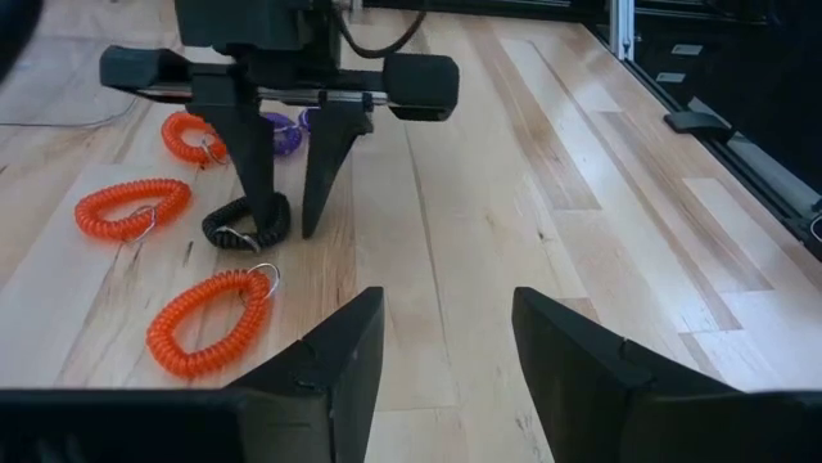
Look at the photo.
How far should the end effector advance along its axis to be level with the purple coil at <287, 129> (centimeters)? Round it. Estimated 23 centimeters.
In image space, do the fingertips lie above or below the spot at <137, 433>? In the picture, the fingertips are above the spot at <137, 433>.
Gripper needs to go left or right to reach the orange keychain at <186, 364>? Left, no doubt.
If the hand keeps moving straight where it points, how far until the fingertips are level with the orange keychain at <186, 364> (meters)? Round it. Something like 0.06 meters.
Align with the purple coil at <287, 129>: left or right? Left!
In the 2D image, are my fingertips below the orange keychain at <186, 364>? No.
